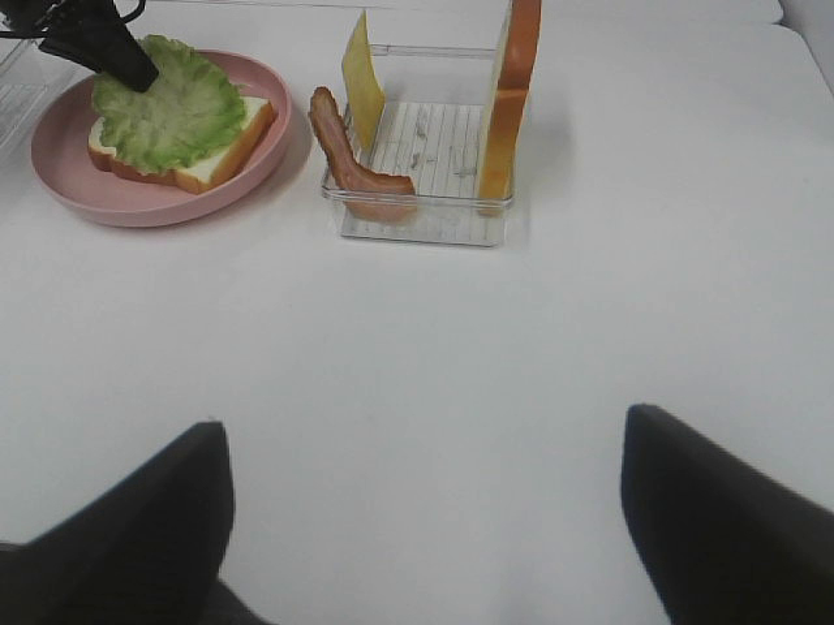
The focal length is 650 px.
Q1. Which side of the fingers is the crust at [244, 143] on, and how far over? I need it in cm. Use signs: + is right.
A1. -12.8

Q2. Report fingertip-to-bacon strip range. I need it in cm.
A2. 36.0

Q3. Is the crust at [244, 143] beyond where the jaws end up after a 80 cm advance along their pointing direction? Answer yes or no.
A3. no

